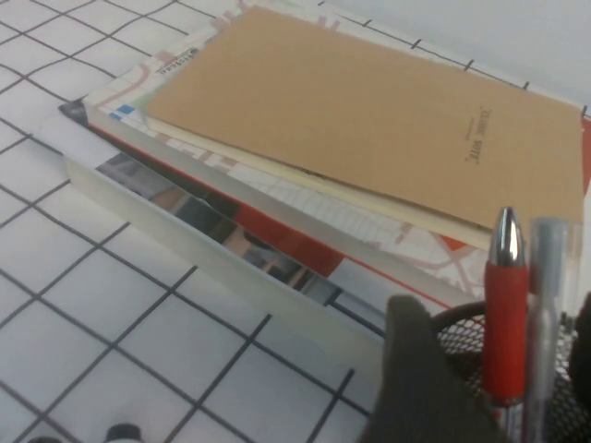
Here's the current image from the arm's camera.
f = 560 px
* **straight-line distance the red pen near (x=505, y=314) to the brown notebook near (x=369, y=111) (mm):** 159
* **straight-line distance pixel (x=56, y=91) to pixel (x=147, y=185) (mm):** 145
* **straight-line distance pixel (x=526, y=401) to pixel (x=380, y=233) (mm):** 95
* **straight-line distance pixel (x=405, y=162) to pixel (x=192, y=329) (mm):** 126
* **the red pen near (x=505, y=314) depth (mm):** 158
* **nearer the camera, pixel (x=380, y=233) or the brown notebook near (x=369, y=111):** pixel (x=380, y=233)
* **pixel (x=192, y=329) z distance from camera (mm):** 258
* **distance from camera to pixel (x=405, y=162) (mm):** 263
